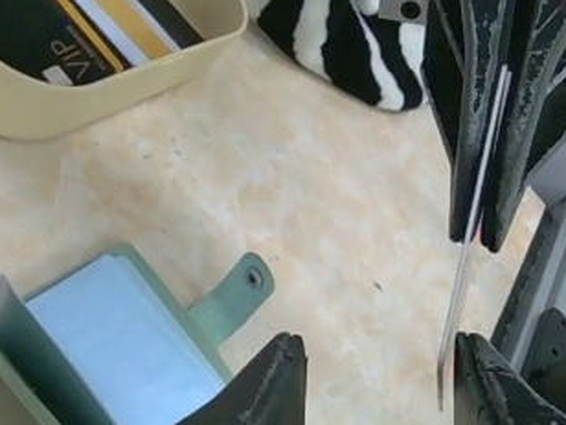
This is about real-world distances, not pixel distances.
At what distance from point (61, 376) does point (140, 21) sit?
8.00 inches

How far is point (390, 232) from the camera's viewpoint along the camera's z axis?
1.679 ft

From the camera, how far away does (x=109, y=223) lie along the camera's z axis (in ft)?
1.210

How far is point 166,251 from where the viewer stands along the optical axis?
382mm

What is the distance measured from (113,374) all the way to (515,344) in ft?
1.038

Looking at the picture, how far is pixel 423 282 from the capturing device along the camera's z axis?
506mm

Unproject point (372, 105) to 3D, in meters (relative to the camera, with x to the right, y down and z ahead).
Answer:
(0.067, -0.078, 0.589)

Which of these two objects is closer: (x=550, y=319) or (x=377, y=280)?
(x=377, y=280)

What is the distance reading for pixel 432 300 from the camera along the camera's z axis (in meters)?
0.500

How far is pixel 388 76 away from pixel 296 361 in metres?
0.470

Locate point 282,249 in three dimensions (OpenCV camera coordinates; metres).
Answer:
(0.001, 0.020, 0.434)

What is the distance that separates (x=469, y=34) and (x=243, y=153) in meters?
0.289

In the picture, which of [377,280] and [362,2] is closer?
[377,280]

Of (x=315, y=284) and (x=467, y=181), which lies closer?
(x=467, y=181)

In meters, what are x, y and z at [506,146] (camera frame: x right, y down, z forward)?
(0.050, -0.015, 0.173)

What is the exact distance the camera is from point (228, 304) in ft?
1.187

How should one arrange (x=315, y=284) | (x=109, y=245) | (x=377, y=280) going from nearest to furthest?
(x=109, y=245) < (x=315, y=284) < (x=377, y=280)

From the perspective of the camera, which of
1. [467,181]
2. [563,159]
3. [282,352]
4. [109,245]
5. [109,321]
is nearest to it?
[282,352]

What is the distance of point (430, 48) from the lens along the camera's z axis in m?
0.228

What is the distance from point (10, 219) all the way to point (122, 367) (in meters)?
0.078

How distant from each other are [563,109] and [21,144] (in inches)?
9.55

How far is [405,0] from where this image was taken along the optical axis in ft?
0.794

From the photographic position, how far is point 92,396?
301mm
